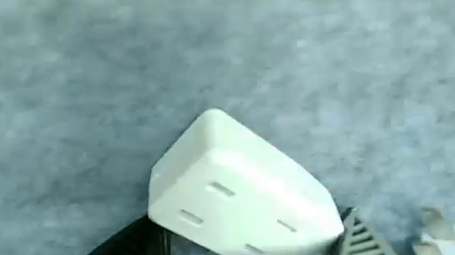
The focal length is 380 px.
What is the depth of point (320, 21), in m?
0.094
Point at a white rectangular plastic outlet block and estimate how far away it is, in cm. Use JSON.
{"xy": [226, 191], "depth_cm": 10.1}
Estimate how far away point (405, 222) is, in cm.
12.9
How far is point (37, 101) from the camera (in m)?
0.103
